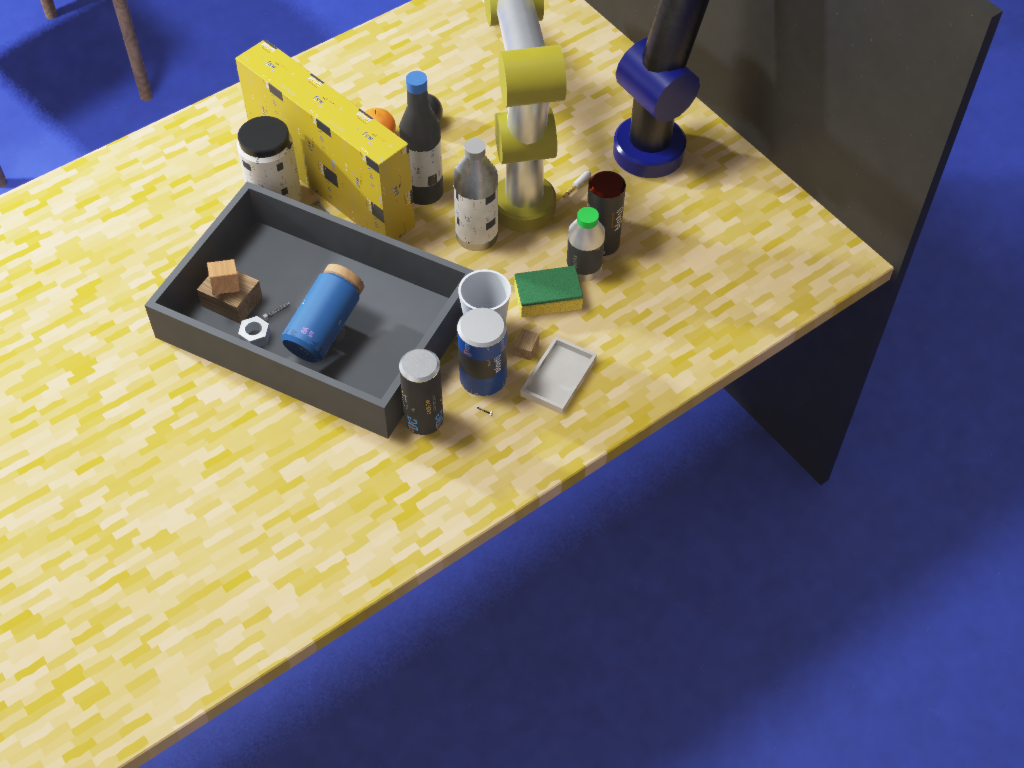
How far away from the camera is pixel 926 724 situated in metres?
2.31

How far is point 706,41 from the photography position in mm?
2172

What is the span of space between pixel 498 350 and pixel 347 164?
1.251 feet

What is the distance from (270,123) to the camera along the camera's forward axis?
2.04 metres

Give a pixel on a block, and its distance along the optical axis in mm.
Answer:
(526,344), 1956 mm

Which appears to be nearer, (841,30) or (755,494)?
(841,30)

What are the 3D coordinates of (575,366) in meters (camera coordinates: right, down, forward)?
(0.089, -0.025, 1.958)

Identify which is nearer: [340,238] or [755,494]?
[340,238]

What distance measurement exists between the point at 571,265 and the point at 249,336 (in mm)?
474

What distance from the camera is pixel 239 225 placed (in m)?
2.07

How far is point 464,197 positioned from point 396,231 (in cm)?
14.0

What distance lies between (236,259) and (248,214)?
71 mm

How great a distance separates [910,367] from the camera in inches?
107.21

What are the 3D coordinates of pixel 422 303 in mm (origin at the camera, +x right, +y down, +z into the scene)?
(-130, -117, 2021)

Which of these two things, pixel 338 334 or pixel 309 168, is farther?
pixel 309 168

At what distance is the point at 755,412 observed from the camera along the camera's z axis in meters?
2.63

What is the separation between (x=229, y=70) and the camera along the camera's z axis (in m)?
3.19

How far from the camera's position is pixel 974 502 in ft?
8.37
